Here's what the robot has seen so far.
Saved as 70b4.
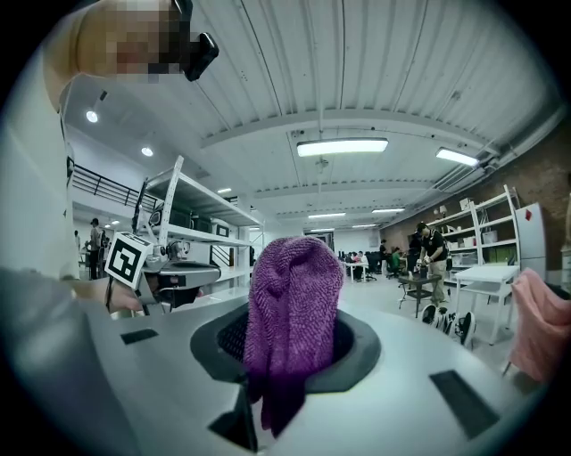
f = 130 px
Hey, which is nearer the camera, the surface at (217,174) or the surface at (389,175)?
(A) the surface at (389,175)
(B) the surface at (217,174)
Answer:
(B)
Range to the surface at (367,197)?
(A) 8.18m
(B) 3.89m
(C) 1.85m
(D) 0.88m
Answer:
(B)
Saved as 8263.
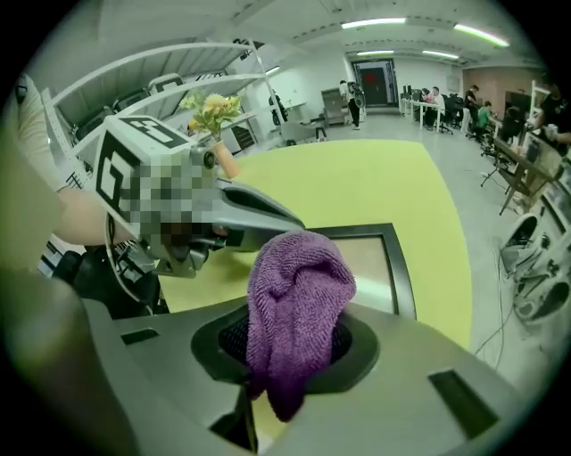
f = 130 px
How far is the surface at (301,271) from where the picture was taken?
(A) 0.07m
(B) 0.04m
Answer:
(A)
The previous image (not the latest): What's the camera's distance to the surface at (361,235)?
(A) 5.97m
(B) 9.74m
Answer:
(A)
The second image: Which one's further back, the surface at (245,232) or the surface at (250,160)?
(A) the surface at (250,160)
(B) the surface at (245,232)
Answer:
(A)
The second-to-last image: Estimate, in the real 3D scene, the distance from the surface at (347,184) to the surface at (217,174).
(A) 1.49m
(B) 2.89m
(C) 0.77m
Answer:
(B)
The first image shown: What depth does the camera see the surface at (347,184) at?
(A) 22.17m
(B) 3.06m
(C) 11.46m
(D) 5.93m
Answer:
(B)
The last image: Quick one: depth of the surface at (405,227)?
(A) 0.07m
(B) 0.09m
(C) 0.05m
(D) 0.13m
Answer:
(D)
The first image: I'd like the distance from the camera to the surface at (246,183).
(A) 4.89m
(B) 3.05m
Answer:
(B)
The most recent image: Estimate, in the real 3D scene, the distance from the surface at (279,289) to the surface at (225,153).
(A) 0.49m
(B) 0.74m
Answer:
(A)
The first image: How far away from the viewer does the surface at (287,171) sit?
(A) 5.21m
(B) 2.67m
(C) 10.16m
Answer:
(B)
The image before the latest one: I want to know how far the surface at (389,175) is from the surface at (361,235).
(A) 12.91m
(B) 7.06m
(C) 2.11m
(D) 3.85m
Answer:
(D)
